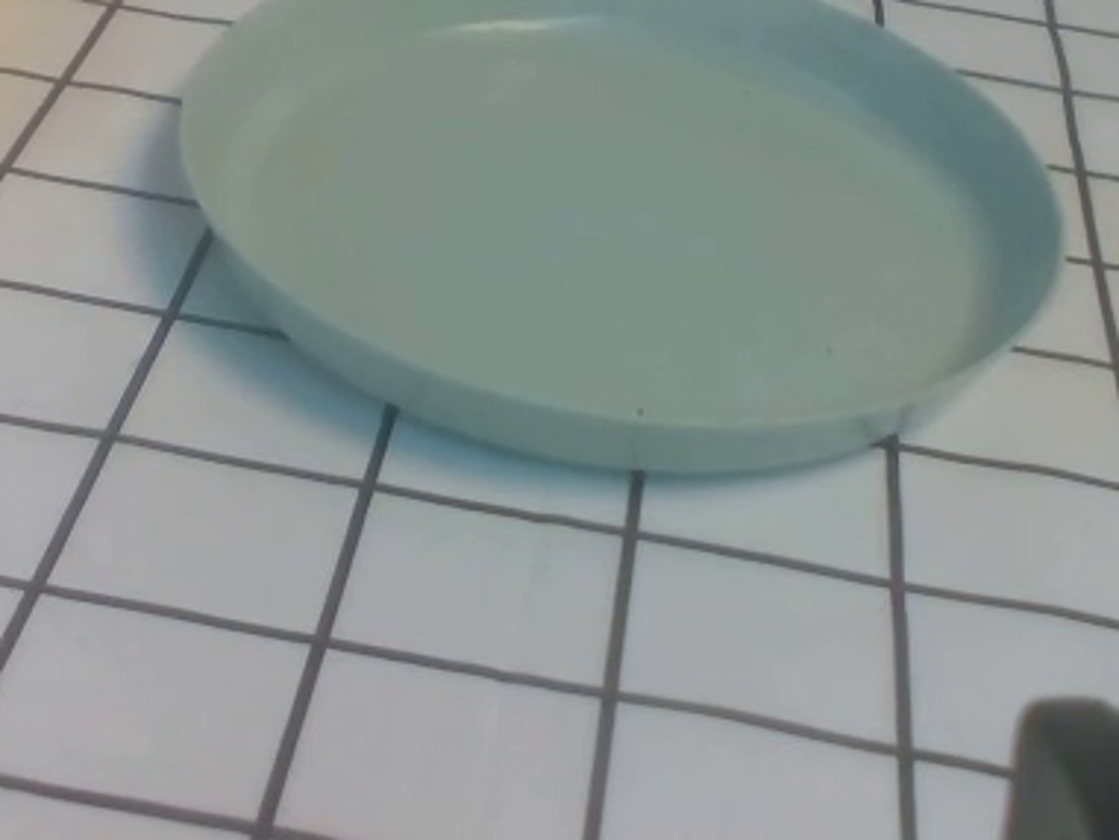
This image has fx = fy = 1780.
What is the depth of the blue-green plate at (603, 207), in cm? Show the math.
Real span ≈ 18.7 cm
Opposite edges: (184, 146), (1055, 276)
Span in the image = √((1055 - 184)² + (276 - 146)²) = 881 px
Distance = focal length · real span / span in the image = 1780 · 18.7 / 881 = 37.8 cm
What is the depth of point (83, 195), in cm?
39.8
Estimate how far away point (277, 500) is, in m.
0.33
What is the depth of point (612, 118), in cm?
43.4
